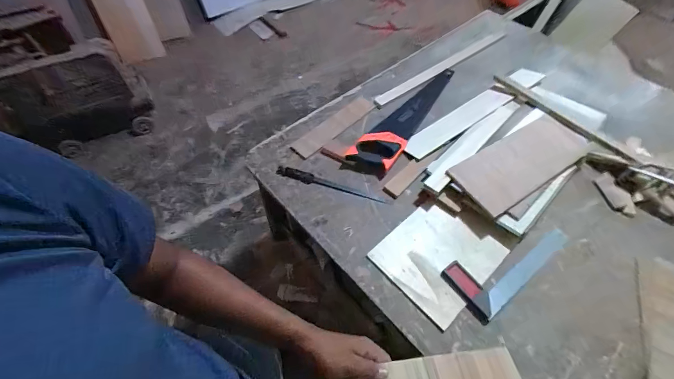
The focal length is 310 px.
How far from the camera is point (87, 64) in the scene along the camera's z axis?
2.013 metres

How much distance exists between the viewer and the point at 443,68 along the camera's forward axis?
1.124 m

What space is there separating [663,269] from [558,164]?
0.310 meters

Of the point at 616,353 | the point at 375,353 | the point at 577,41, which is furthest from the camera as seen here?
the point at 577,41

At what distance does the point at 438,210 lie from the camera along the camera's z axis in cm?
75.7

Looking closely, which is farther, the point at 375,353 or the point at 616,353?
the point at 616,353

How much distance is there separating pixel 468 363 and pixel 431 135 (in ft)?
1.946

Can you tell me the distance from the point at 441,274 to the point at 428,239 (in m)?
0.086

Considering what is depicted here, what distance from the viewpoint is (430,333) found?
24.16 inches

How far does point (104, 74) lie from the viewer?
6.741ft

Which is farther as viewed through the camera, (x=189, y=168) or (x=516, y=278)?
(x=189, y=168)

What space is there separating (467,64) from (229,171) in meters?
1.524

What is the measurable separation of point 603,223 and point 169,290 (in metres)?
0.951

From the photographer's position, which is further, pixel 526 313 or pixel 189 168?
pixel 189 168

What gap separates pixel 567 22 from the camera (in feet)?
5.069

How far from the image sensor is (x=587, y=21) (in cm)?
150.8

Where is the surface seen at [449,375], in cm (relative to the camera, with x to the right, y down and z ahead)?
(17.0, 28.2, 46.9)

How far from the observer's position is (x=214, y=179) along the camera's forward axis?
1.974 meters

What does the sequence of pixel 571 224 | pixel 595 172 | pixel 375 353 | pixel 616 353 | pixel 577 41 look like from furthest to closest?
1. pixel 577 41
2. pixel 595 172
3. pixel 571 224
4. pixel 616 353
5. pixel 375 353

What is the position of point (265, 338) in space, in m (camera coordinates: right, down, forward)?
(-0.106, 0.222, 0.461)

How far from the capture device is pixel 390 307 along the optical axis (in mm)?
645

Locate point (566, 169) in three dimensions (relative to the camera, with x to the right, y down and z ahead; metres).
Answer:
(0.576, -0.051, 0.780)

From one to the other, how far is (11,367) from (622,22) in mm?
2210
